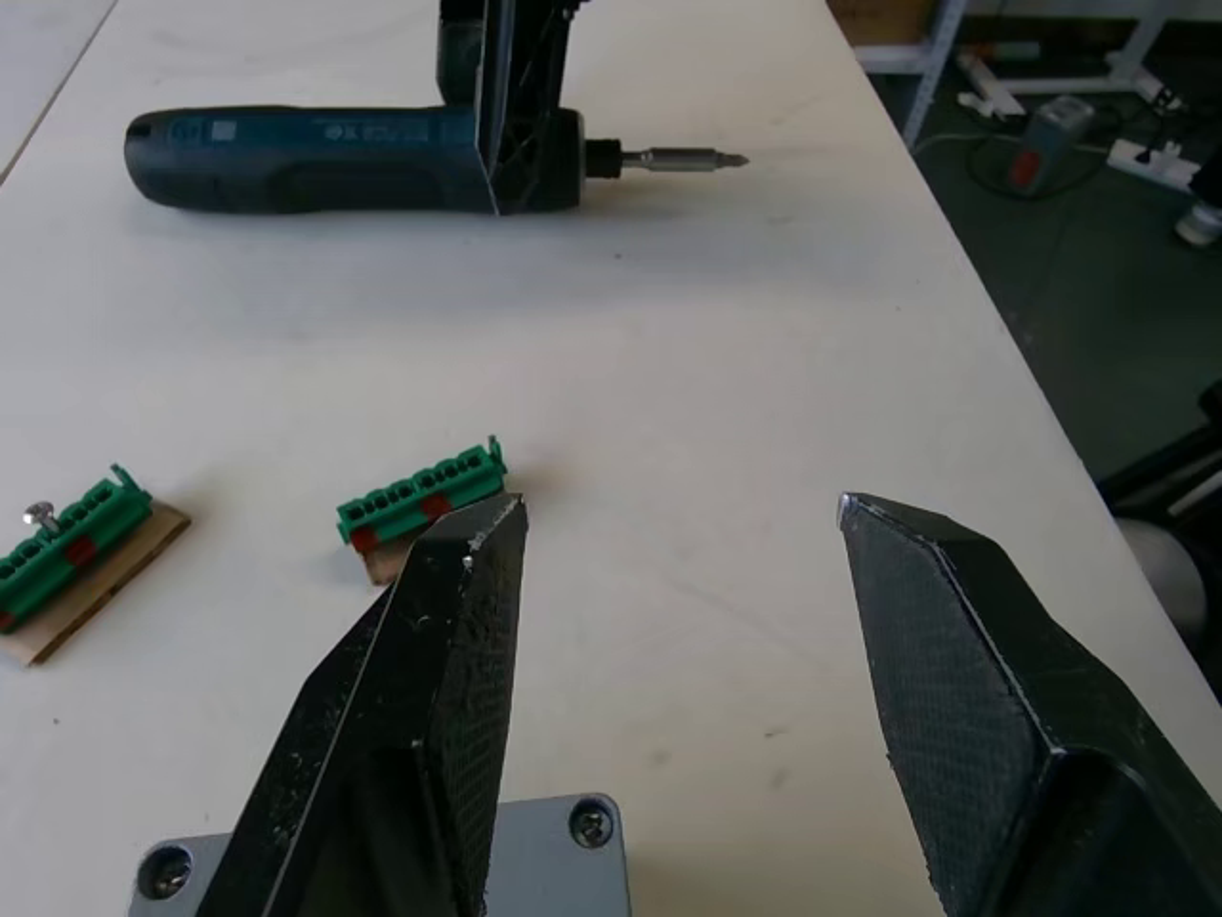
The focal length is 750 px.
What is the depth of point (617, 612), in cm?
20.5
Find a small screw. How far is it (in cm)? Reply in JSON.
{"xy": [592, 822], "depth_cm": 12.5}
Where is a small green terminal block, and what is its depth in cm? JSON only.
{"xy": [104, 516], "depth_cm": 19.9}
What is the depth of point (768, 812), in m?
0.175
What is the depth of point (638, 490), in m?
0.228
